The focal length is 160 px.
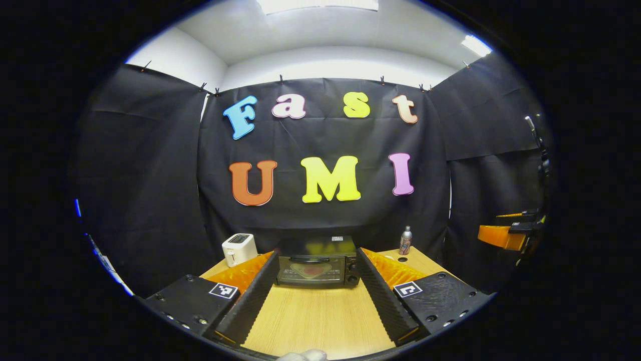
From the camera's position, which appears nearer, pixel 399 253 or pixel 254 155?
pixel 399 253

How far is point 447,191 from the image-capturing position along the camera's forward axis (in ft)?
2.725

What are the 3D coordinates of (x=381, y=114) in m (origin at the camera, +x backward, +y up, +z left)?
(-0.943, 0.540, -0.421)

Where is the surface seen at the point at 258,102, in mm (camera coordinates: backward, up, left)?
(-911, 637, 423)

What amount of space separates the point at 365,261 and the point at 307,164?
823 mm

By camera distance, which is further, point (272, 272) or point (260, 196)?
point (260, 196)

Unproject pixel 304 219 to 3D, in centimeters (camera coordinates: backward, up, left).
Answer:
(-87.1, -22.2, 8.3)

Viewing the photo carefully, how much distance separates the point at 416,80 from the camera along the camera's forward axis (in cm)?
91.8

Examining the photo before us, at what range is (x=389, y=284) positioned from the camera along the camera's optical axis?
7.6 cm

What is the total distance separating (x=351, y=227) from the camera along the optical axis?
2.853 ft

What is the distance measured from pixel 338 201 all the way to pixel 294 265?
0.496m

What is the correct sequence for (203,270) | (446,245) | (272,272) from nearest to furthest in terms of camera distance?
(272,272) → (203,270) → (446,245)

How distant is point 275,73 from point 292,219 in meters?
1.232

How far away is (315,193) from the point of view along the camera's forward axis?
0.891 metres

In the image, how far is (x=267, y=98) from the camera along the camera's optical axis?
91.9 centimetres

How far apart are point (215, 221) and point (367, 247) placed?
97.0 centimetres

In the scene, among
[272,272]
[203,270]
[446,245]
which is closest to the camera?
[272,272]

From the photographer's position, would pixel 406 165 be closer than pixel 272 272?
No

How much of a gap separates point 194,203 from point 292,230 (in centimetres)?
62.7

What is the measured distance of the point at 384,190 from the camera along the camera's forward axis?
89.5 cm

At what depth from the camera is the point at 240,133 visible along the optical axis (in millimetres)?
891

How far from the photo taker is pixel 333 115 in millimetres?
932

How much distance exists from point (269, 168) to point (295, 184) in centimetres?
18.9
